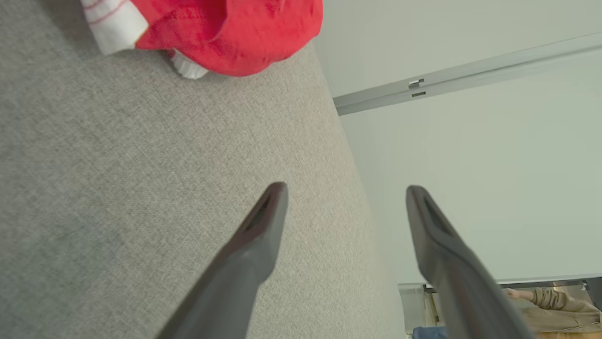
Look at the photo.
what is distance between the surface at (91, 137) and the surface at (173, 265)
Measure in cm.

6.4 centimetres

what is distance between the surface at (14, 317) and the surface at (44, 332)
Measure in cm.

1.1 centimetres

what is distance between the surface at (145, 128) and the surface at (105, 219)
Measure in cm.

4.1 centimetres

Pick the nearer of the surface at (145, 128) and the surface at (44, 332).

The surface at (44, 332)

At what distance from the camera does the surface at (173, 265) appear? Measure in cm.

14.0 centimetres

Which is farther from the spot the photo was taken from, the surface at (105, 219) or the surface at (6, 139)?

The surface at (105, 219)

